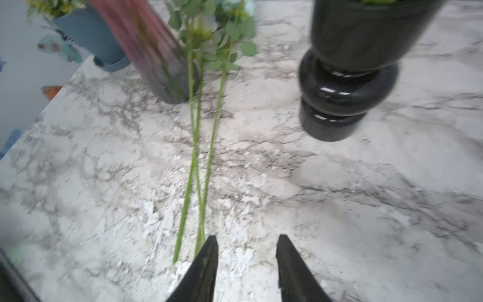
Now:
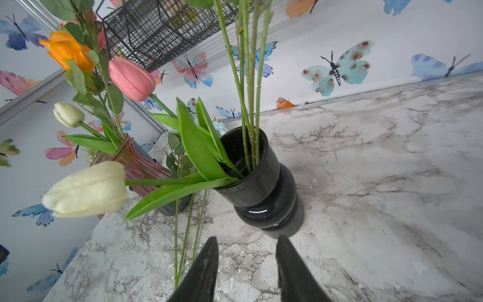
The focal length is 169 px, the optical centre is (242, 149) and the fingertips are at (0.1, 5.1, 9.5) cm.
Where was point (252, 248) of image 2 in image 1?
[289, 147]
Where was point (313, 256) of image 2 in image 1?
[366, 161]
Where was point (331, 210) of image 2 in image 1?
[391, 119]
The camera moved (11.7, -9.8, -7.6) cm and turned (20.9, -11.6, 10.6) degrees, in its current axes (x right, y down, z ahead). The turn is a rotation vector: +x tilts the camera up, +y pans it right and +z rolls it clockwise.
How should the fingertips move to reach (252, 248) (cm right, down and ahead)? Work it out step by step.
Same point in image 1: (289, 147)
Lens distortion: small
Without the rotation = (289, 147) rotated by (-20.9, 11.6, -10.6) degrees = (338, 200)
Shift in x = 338 - 252 = 86 px
Pixels from centre = 338 - 242 = 96 px
Depth = (focal length * move right - pixels from centre * move ahead) / shift = (169 * 11.7 - 96 * (-7.6)) / 86 = (1977.3 - (-729.6)) / 86 = 2706.9 / 86 = 31.5 cm
Right of the camera ≈ 1.8 cm
Down from the camera ≈ 17.1 cm
From the fingertips = (right, down, depth) - fingertips = (1.8, 17.1, 31.5) - (0.1, 5.1, 9.5) = (1.7, 12.0, 22.0) cm
Is that point where the fingertips would close? no
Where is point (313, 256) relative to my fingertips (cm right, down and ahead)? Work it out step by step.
Same point in image 1: (366, 161)
Lens distortion: small
Without the rotation = (366, 161) rotated by (-20.9, 11.6, -10.6) degrees = (450, 202)
Shift in x = 450 - 313 = 137 px
Pixels from centre = 450 - 242 = 208 px
Depth = (focal length * move right - pixels from centre * move ahead) / shift = (169 * 11.7 - 208 * (-7.6)) / 137 = (1977.3 - (-1580.8)) / 137 = 3558.1 / 137 = 26.0 cm
Right of the camera ≈ 10.8 cm
Down from the camera ≈ 15.3 cm
From the fingertips = (right, down, depth) - fingertips = (10.8, 15.3, 26.0) - (0.1, 5.1, 9.5) = (10.7, 10.2, 16.5) cm
Is that point where the fingertips would close? no
